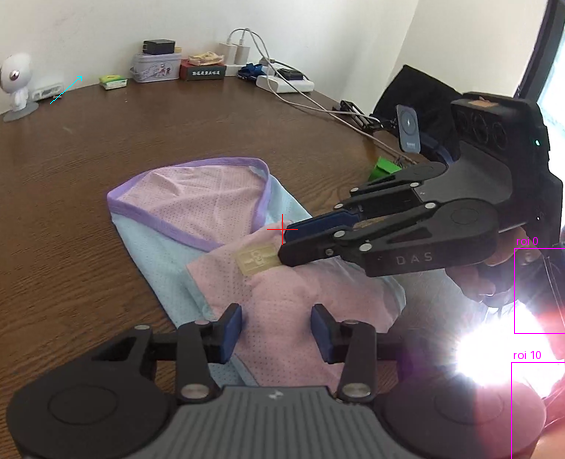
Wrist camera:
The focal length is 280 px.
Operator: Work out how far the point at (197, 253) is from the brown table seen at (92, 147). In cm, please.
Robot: 22.8 centimeters
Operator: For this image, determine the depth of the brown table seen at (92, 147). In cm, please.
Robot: 28.0 centimeters
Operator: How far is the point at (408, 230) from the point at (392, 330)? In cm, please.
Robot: 10.4 centimeters
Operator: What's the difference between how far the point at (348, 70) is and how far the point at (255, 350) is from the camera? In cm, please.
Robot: 84.0 centimeters
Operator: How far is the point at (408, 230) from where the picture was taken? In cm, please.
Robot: 13.7 centimeters
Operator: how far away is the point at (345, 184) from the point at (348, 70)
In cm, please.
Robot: 89.4 centimeters
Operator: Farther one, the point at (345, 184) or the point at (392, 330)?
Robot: the point at (345, 184)
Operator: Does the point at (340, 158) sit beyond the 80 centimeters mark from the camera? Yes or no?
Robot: no
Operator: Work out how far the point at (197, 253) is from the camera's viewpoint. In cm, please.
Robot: 20.6 centimeters
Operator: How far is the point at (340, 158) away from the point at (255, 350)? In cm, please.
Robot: 32.9 centimeters
